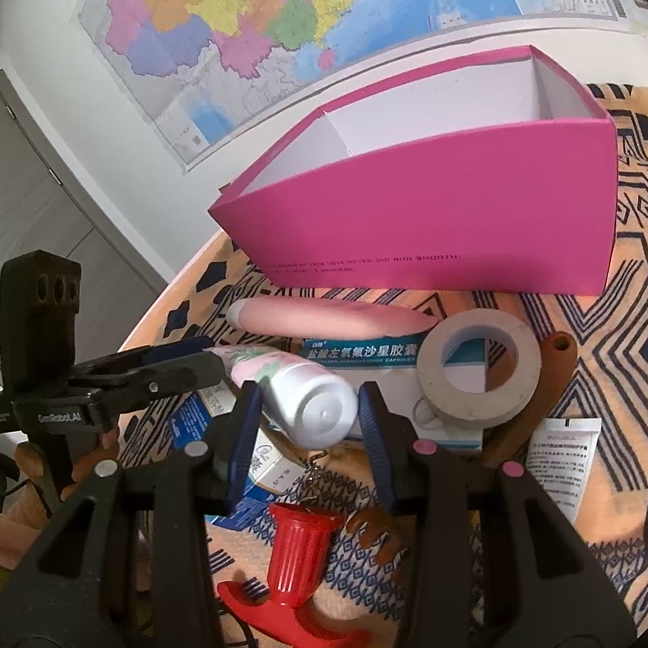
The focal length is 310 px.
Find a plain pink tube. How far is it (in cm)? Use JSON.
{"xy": [331, 319], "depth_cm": 18.0}
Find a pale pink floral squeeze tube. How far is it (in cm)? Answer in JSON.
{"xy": [291, 389], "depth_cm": 11.1}
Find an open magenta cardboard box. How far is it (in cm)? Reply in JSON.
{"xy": [445, 215], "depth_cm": 14.2}
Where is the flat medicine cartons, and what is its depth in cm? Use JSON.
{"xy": [361, 352], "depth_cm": 17.2}
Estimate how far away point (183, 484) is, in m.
0.062
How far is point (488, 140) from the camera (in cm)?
9.6
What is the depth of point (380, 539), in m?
0.111
